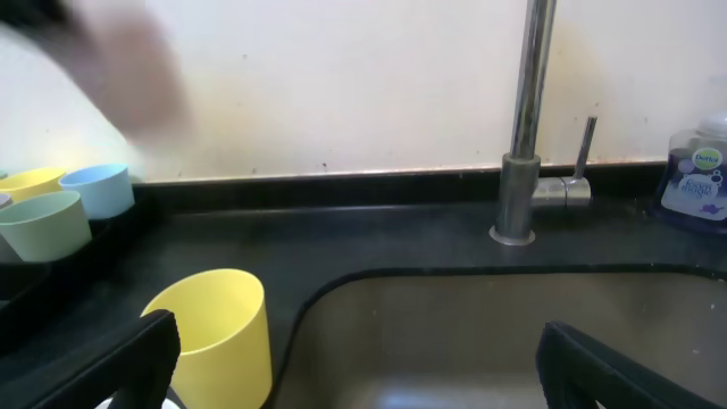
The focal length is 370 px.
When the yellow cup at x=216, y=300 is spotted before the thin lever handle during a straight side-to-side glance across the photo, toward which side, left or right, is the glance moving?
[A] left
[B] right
B

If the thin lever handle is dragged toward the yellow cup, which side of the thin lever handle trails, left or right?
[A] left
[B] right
B

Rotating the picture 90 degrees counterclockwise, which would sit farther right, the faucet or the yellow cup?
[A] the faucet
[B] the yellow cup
B

